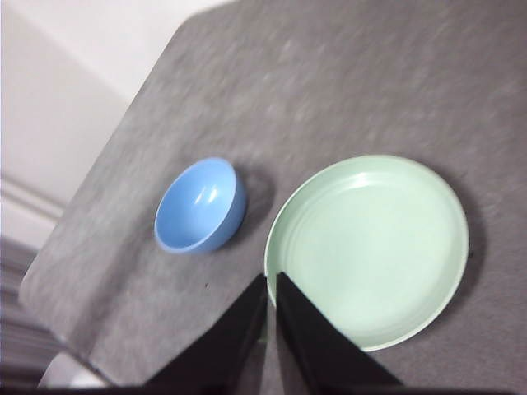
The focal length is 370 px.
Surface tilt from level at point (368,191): 10 deg
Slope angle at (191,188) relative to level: 56 deg
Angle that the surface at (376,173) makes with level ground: 39 deg
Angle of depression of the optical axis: 44 deg
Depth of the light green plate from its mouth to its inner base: 24 mm
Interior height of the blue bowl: 51 mm
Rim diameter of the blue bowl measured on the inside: 131 mm
